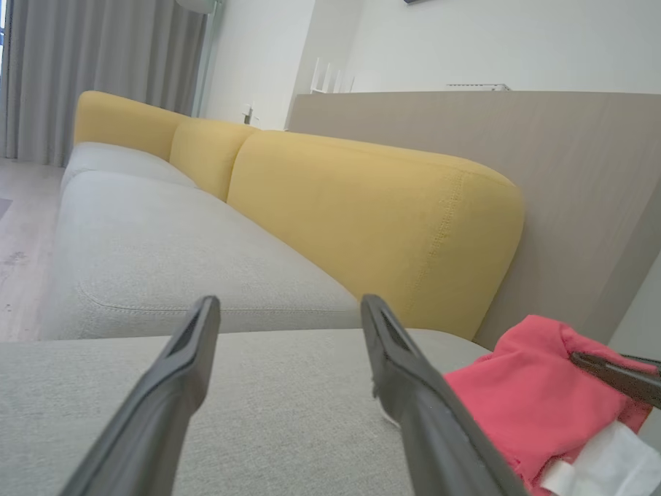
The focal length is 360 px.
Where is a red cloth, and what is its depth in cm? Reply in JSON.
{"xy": [541, 405], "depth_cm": 28.6}
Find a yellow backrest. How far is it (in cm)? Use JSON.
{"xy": [401, 217], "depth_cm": 75.6}
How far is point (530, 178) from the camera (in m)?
0.836
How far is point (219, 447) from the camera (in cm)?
24.1
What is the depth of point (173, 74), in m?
3.138
